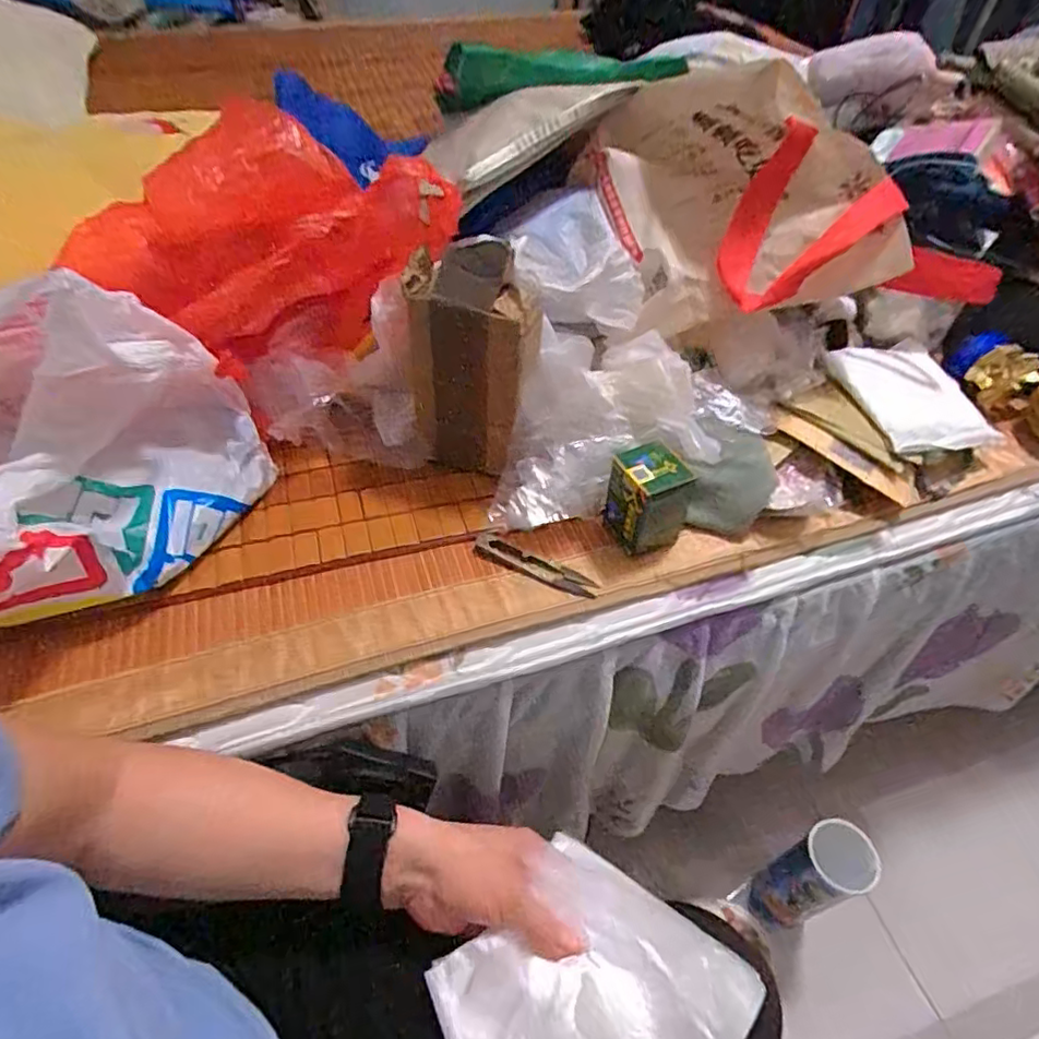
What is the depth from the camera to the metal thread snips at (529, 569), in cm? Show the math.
Edges: (475, 540), (597, 592)
Physical size across the line of sight: about 10.3 cm
Size in the image = sqrt((597 - 475)^2 + (592 - 540)^2) = 133 px
Focal length: about 640 px
Depth = focal length * physical size / size in the image = 640 * 10.3 / 133 = 49.6 cm
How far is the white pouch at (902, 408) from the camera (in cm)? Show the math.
Edges: (824, 357), (1000, 436)
Physical size across the line of sight: about 17.3 cm
Size in the image = sqrt((1000 - 824)^2 + (436 - 357)^2) = 193 px
Depth = focal length * physical size / size in the image = 640 * 17.3 / 193 = 57.4 cm
